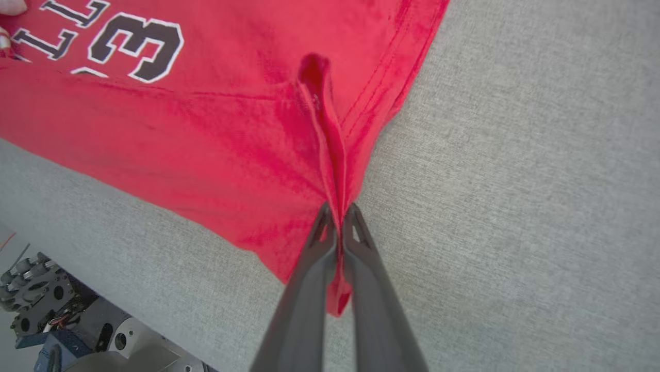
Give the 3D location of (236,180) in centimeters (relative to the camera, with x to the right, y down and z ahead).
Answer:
(-5.3, -0.2, 14.8)

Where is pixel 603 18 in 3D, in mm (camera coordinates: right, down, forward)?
(160, -97, 135)

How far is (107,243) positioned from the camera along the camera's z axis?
0.622ft

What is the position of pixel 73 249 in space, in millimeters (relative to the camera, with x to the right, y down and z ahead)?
(-208, 53, 200)

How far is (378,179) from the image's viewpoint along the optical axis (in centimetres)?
14.7

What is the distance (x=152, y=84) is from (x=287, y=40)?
92 mm

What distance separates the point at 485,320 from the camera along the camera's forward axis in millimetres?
135

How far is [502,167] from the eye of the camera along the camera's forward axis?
13.6 centimetres

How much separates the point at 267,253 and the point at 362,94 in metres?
0.11

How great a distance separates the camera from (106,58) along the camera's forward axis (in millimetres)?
171

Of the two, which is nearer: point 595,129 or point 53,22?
point 595,129

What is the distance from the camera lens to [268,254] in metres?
0.15

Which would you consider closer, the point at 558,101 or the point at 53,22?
the point at 558,101

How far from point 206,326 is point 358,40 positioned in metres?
0.21

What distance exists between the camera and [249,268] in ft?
0.54

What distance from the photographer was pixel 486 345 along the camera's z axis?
13.5 cm

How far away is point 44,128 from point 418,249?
270 millimetres

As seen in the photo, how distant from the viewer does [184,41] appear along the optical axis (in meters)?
0.16

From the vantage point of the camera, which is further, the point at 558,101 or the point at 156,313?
the point at 156,313

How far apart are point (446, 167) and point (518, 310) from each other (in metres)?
0.09

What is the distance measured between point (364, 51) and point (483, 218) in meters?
0.11
